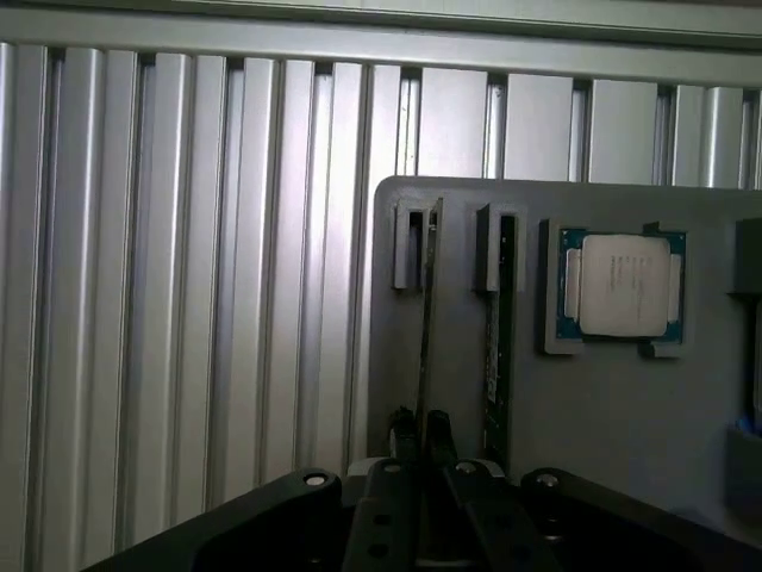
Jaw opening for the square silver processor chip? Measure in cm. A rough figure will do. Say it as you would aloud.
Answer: Four centimetres
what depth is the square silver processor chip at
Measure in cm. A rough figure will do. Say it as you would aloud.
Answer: Nineteen centimetres
